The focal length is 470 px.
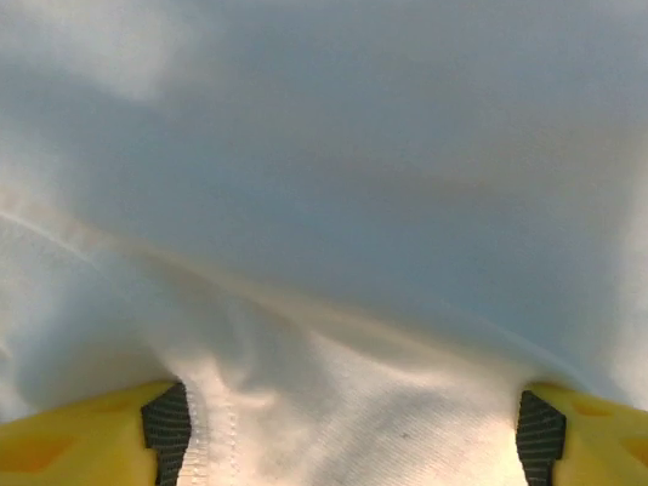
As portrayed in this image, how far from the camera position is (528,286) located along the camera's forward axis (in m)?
0.092

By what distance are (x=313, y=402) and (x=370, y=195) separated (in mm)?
44

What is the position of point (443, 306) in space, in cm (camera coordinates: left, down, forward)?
(-2.4, 1.2, 9.3)

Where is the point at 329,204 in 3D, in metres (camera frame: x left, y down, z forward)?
(-0.001, -0.007, 0.089)

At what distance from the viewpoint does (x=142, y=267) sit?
0.093 metres

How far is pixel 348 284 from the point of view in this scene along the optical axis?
9.3 cm

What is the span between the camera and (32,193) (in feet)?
0.297

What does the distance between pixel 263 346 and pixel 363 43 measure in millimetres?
61

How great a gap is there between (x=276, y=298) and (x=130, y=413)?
0.105 ft

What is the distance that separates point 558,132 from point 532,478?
6.4 cm

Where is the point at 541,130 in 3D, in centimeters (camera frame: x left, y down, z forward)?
(-4.1, -2.1, 8.5)

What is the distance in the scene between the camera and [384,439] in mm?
99

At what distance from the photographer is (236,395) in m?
0.098

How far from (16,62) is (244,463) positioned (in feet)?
0.294

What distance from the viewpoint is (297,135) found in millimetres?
87

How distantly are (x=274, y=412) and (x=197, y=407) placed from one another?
16 mm

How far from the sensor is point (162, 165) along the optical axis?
0.089 m

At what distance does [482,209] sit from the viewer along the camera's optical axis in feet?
0.291
